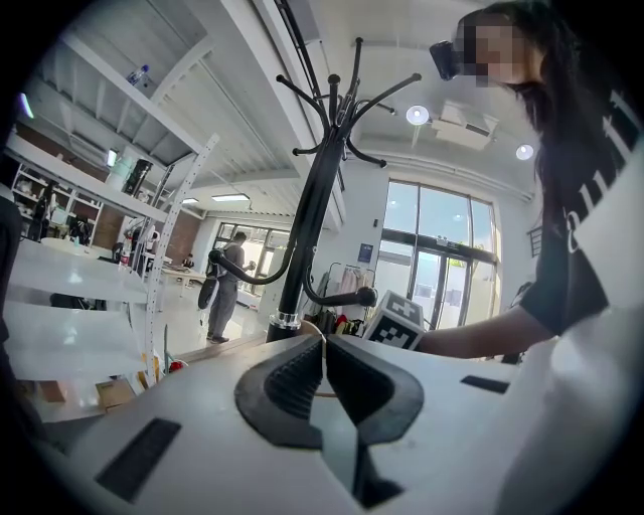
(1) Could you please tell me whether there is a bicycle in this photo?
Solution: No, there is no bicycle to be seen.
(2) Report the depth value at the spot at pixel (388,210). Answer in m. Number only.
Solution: 3.91
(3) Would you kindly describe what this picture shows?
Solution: A gripper's dark jaws are in front of a black coat stand in a bright, white-walled room, with a person reaching in from the right and another person standing in the background.
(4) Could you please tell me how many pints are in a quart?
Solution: Two pints
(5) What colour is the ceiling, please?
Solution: White
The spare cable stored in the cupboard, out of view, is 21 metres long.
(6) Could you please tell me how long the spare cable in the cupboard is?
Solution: 21 metres
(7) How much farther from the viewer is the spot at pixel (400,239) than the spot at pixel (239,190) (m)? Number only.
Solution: 0.63
